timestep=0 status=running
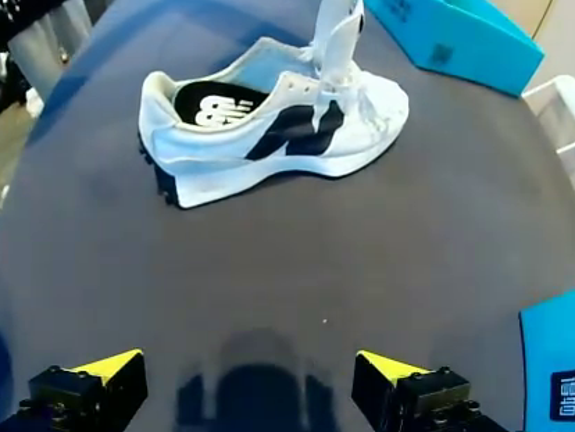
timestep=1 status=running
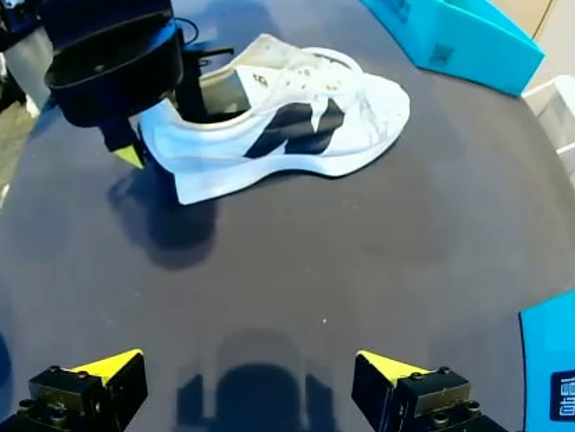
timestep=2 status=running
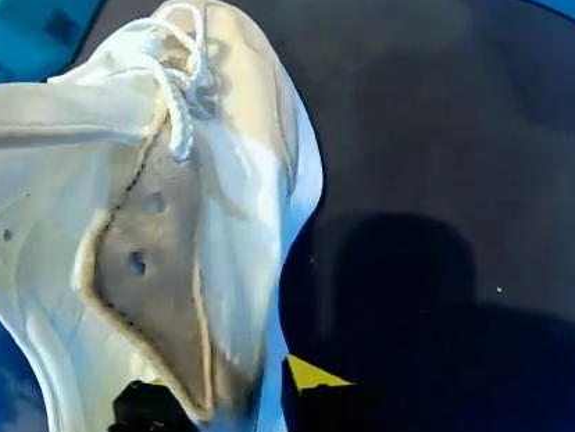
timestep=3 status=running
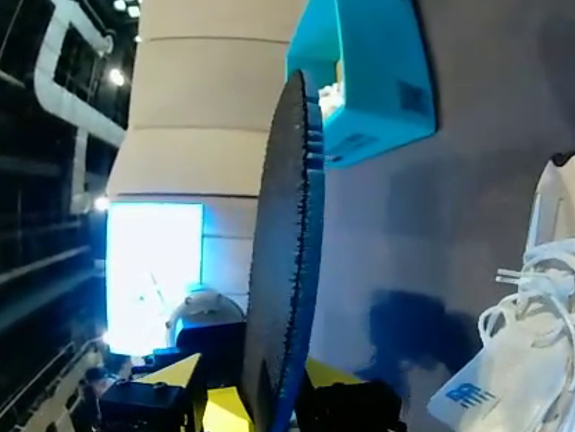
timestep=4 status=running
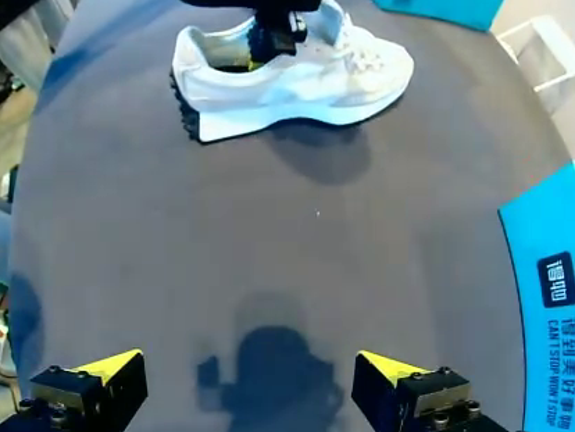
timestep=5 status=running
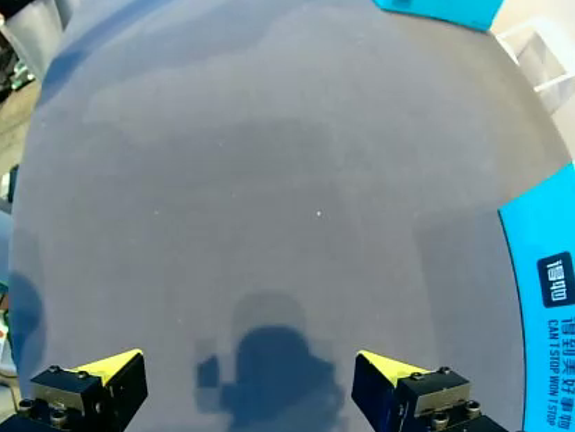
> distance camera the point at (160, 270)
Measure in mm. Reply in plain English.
The range from the camera to the point at (160, 270) is 265mm.
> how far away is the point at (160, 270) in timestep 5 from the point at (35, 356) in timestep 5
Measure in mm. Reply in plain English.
The distance from the point at (35, 356) in timestep 5 to the point at (160, 270) in timestep 5 is 206mm.
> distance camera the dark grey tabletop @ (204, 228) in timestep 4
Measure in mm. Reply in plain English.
The range from the camera to the dark grey tabletop @ (204, 228) in timestep 4 is 282mm.
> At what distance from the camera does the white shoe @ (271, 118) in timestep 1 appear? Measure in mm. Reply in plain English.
The distance from the camera to the white shoe @ (271, 118) in timestep 1 is 224mm.
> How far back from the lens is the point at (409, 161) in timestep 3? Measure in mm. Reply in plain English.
Looking through the camera, the point at (409, 161) in timestep 3 is about 426mm away.
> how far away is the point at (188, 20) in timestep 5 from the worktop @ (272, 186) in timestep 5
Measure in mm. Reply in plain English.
The straight-line distance between the worktop @ (272, 186) in timestep 5 and the point at (188, 20) in timestep 5 is 361mm.
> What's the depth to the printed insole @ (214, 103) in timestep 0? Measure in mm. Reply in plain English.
The depth at the printed insole @ (214, 103) in timestep 0 is 240mm.
